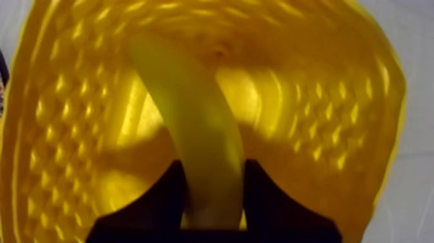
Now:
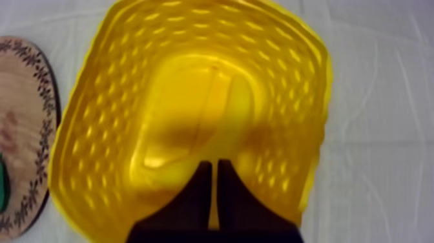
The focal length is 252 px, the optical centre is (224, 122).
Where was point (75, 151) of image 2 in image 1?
[31, 211]
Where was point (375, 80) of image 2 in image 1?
[415, 79]
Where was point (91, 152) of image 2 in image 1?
[54, 199]
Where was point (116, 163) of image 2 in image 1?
[90, 190]
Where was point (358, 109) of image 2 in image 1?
hidden
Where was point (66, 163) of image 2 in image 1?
[24, 229]
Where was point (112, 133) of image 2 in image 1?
[77, 162]
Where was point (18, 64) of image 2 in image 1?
out of view
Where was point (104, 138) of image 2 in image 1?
[68, 174]
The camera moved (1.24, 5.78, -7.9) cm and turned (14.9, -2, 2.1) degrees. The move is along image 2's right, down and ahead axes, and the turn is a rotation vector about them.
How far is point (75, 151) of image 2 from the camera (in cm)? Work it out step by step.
Match in image 1: (31, 211)
Lens distortion: too large to triangulate
Depth ≈ 17.2 cm
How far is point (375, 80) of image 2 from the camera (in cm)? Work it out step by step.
Match in image 1: (415, 79)
Lens distortion: too large to triangulate
Depth ≈ 29.6 cm
